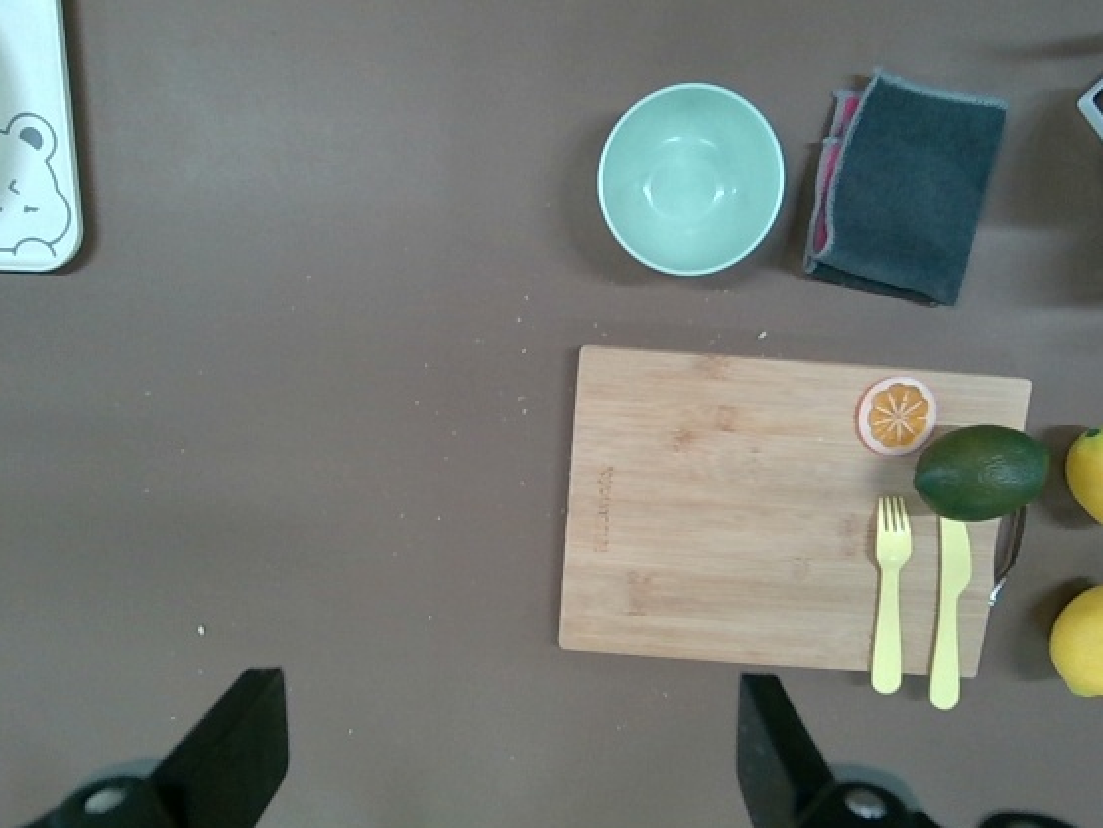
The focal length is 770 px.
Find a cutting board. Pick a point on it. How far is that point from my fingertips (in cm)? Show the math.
Where the fingertips would meet: at (519, 692), depth ≈ 16.4 cm
Cutting board: at (727, 483), depth ≈ 57.3 cm
Ahead = object depth − fingertip depth = 57.3 − 16.4 = 40.9 cm
Right of the fingertips ≈ 12.7 cm
Down from the fingertips ≈ -0.7 cm
Total distance = √(ahead² + right² + down²) = √(40.9² + 12.7² + (-0.7)²) = 42.8 cm
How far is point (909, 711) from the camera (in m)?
0.617
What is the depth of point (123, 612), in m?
0.622
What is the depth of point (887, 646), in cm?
58.8
